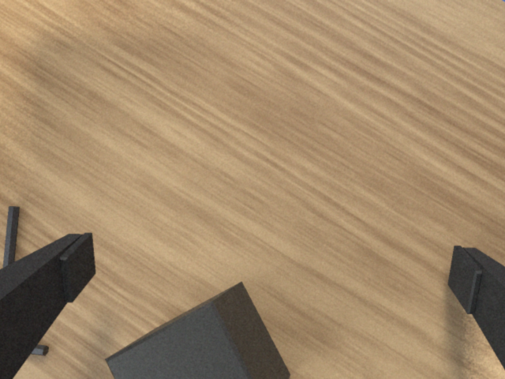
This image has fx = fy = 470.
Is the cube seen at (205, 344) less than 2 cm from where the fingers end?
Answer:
no
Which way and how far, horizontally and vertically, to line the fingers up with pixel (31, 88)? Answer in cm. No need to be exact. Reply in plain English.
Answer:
For a straight-on approach to pixel (31, 88), shift the end effector 8 cm to the left and 4 cm up.
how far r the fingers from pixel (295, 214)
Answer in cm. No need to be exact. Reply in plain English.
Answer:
Pixel (295, 214) sits 2 cm from the gripper's fingertips.
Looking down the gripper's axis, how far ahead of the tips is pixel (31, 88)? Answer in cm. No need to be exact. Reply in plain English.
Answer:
The forward offset of pixel (31, 88) from the gripper's fingertips along the approach axis is 4 cm.
